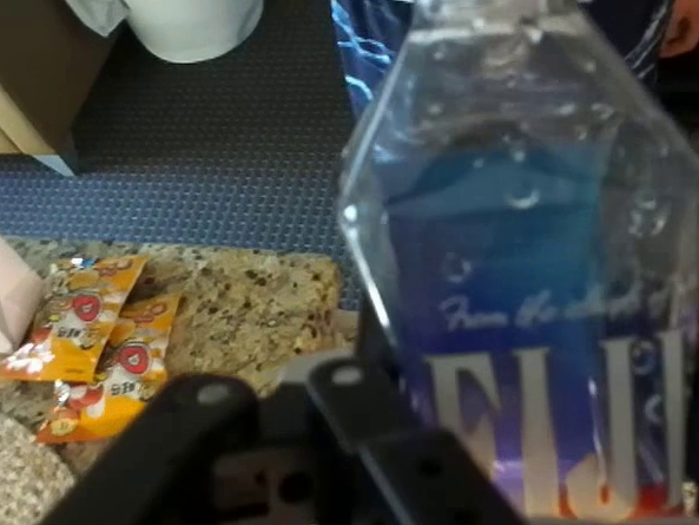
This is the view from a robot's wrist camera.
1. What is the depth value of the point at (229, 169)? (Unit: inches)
79.3
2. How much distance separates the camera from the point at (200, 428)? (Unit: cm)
11.1
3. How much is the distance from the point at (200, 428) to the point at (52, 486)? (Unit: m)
0.496
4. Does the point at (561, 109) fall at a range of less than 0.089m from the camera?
no
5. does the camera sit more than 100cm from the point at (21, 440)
no
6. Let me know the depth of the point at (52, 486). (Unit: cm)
56.0
